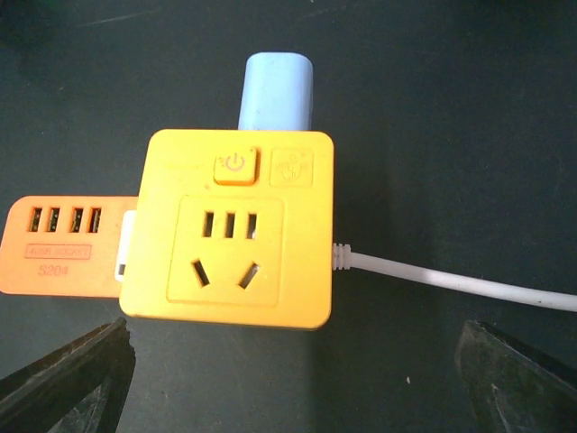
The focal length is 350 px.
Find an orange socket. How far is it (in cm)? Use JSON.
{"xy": [59, 248], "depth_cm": 16.8}
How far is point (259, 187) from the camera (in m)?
0.106
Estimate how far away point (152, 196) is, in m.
0.107
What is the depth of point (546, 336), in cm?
16.8
